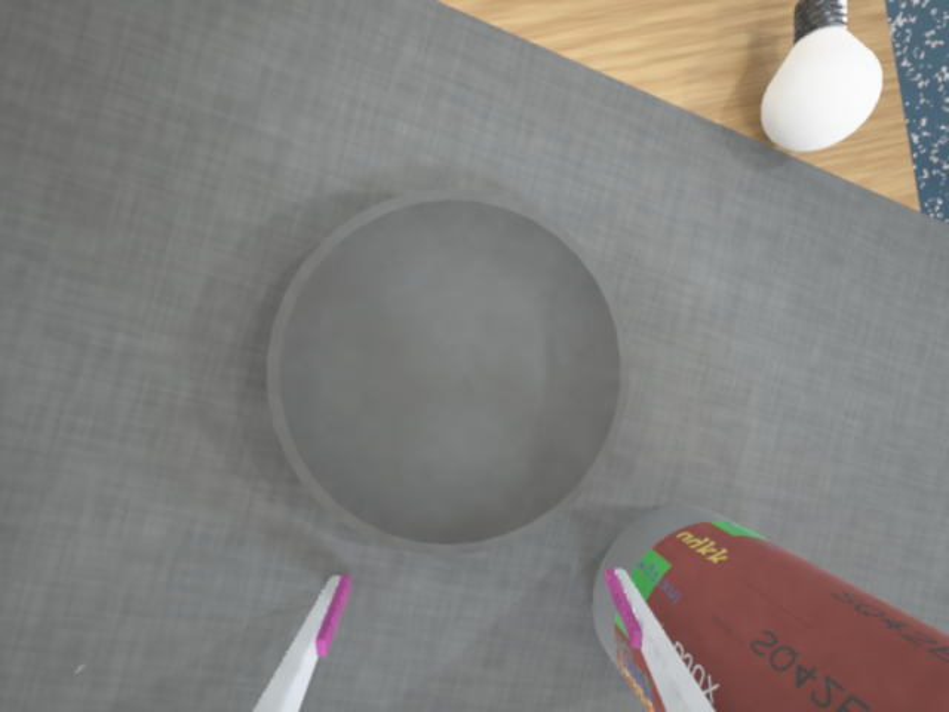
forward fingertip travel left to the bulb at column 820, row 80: 30 millimetres.
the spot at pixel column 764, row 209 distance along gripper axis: 51 millimetres.
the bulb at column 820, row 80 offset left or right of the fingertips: 103 millimetres to the right.
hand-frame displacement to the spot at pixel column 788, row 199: 115 millimetres to the right / 116 millimetres up / 53 millimetres forward.
